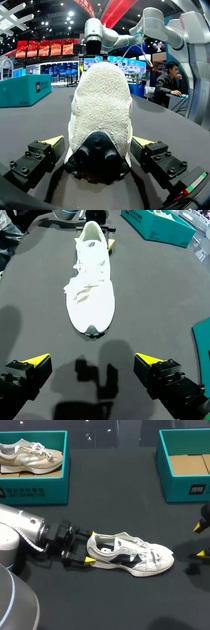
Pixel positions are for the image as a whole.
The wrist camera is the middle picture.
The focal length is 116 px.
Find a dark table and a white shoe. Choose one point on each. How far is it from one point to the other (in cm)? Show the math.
Dark table: at (162, 281), depth: about 30.6 cm
White shoe: at (89, 287), depth: about 21.7 cm
Gap across the image: about 22.7 cm
Depth gap = 30.6 - 21.7 = 8.9 cm
Distance = sqrt(gap across the image^2 + depth gap^2) = sqrt(22.7^2 + 8.9^2) = 24.4 cm
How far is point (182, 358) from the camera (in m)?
0.21
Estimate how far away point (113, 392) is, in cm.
19.7
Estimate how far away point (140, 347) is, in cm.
23.4
